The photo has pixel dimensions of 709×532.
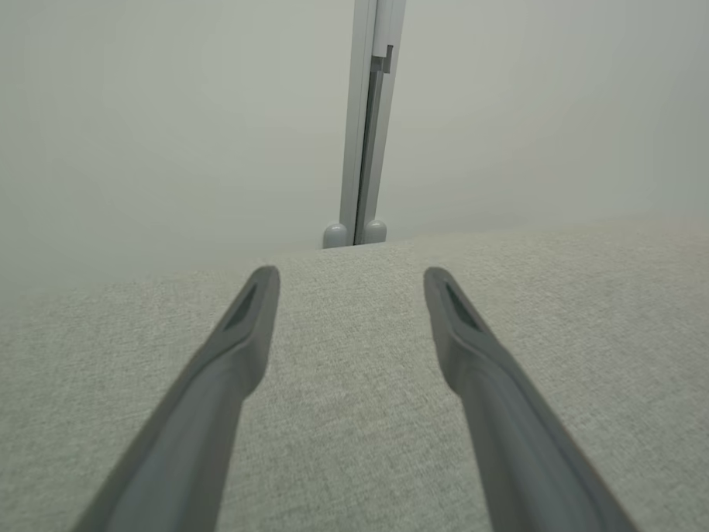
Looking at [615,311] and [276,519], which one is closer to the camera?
[276,519]

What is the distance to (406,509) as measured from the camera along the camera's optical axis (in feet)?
0.45

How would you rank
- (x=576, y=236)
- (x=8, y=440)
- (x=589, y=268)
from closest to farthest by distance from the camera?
(x=8, y=440), (x=589, y=268), (x=576, y=236)

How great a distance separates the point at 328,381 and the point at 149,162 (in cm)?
42.0

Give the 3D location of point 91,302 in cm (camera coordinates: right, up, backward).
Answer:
(-16.7, -2.3, -24.3)

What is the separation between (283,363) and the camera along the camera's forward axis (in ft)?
0.64

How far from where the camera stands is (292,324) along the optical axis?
0.22 meters

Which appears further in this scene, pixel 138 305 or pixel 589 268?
pixel 589 268

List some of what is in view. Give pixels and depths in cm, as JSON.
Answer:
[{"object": "grey post", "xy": [368, 116], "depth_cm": 55.5}, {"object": "pale wall", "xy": [100, 101], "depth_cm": 42.2}]

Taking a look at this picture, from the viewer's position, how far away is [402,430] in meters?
0.16

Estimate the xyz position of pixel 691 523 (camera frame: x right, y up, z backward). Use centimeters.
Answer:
(12.5, -9.6, -13.5)

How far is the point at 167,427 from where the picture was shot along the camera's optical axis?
6.2 cm

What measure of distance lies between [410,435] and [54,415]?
0.15m

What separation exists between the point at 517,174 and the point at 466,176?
0.11 m

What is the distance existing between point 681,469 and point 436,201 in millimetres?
544

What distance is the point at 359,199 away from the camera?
62.0 cm

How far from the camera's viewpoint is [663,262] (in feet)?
1.02

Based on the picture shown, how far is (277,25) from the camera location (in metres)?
0.44
